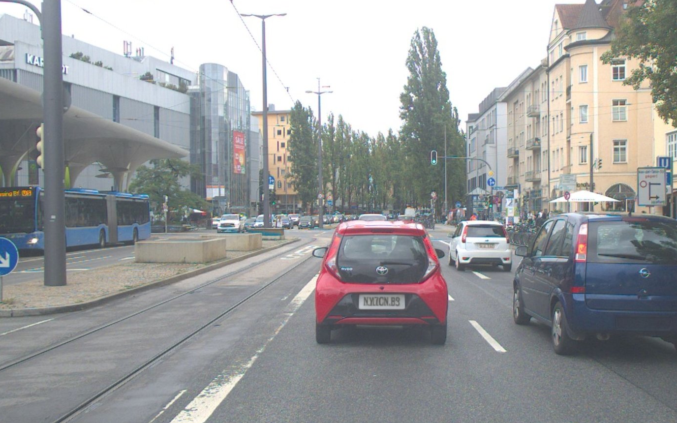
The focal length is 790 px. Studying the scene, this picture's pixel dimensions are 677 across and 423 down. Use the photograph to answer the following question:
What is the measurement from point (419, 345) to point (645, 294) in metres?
2.67

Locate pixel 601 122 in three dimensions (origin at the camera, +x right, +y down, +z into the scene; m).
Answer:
(25.71, -8.28, 76.32)

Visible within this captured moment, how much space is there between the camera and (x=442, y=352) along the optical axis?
8.92 metres

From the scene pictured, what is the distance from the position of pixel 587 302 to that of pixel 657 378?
1.01 meters

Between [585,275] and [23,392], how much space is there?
219 inches

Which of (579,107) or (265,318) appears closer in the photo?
(265,318)

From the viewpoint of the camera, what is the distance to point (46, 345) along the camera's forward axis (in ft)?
31.7

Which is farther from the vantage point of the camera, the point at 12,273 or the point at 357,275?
the point at 12,273

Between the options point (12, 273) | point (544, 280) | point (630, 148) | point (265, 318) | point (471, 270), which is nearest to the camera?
point (544, 280)

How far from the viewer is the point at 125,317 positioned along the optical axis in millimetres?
12213

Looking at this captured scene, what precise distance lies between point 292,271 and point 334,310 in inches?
542

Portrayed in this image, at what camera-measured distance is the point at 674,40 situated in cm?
2515

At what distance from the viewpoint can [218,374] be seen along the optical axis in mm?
7798

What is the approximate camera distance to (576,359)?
861 centimetres

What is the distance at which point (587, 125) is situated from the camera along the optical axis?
76.7 meters

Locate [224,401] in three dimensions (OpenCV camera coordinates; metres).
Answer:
(-0.93, 1.48, 6.57)

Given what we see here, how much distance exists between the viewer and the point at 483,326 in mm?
11186

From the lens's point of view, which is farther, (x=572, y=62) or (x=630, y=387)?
(x=572, y=62)

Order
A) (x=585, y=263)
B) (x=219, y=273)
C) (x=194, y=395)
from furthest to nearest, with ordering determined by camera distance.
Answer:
(x=219, y=273)
(x=585, y=263)
(x=194, y=395)

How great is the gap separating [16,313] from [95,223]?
32.1 m

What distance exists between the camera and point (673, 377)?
7.71 meters

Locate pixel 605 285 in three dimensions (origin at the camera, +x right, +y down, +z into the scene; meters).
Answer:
(2.80, 0.74, 8.16)

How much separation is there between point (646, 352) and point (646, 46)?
24.9 metres
